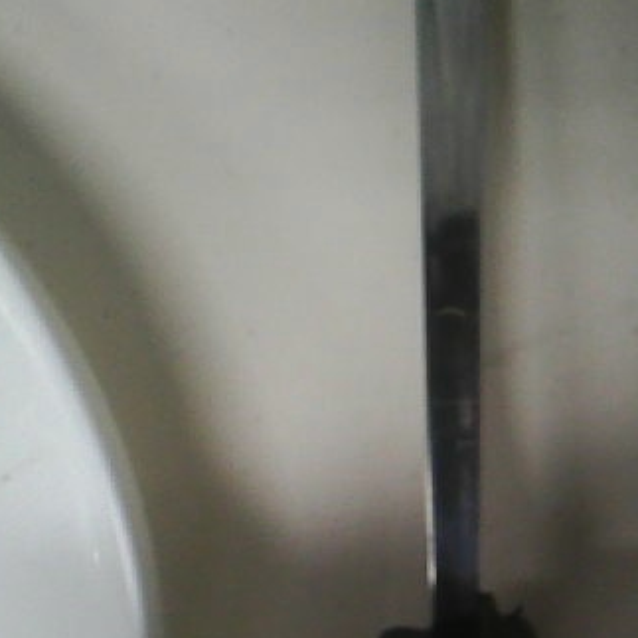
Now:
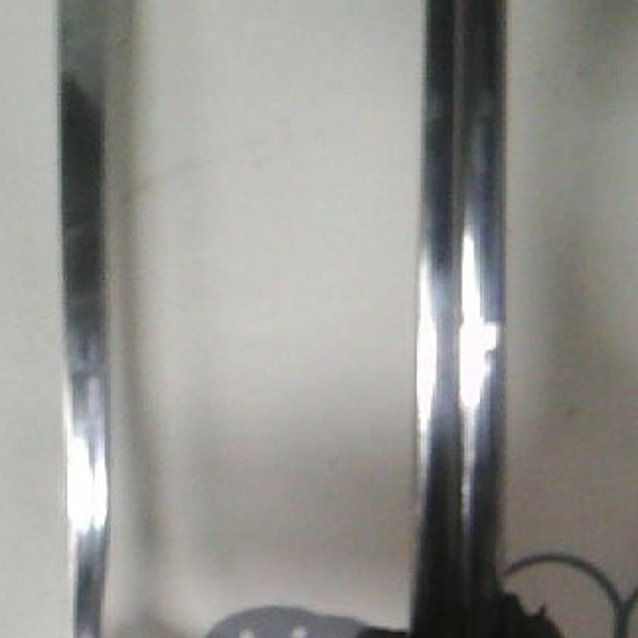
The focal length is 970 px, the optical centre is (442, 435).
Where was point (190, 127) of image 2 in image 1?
[567, 277]
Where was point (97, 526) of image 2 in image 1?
out of view
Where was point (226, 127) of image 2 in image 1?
[609, 276]
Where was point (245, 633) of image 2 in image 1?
out of view
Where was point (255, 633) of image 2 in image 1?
out of view
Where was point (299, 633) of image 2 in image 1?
out of view
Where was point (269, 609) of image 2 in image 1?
out of view
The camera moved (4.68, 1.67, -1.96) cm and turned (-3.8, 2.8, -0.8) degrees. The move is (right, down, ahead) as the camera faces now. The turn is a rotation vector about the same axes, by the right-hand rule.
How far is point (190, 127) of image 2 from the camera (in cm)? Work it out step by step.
In image 1: (567, 277)
Lens distortion: small
With the camera's turn undone = (567, 277) rotated by (3.8, -2.8, 0.8) degrees = (523, 213)
Disparity in x = 523 − 190 = 333 px
Pixels from centre = 523 − 442 = 81 px
Depth = (focal length × move right − pixels from centre × move ahead) / disparity = (970 × 4.68 − 81 × (-1.96)) / 333 = (4539.6 − (-158.76)) / 333 = 4698.36 / 333 = 14.1 cm
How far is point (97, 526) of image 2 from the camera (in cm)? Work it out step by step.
In image 1: out of view, so can't triangulate
Depth ≈ 15.3 cm
